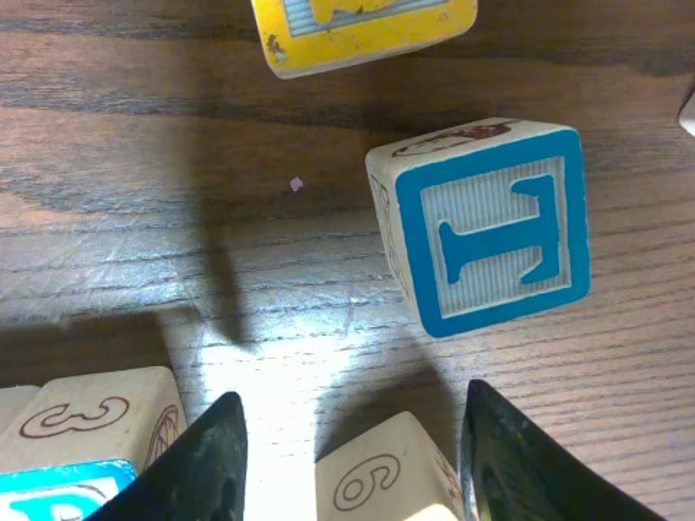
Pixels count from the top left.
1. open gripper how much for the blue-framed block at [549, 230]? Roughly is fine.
0.03 m.
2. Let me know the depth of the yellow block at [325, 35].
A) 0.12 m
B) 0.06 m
B
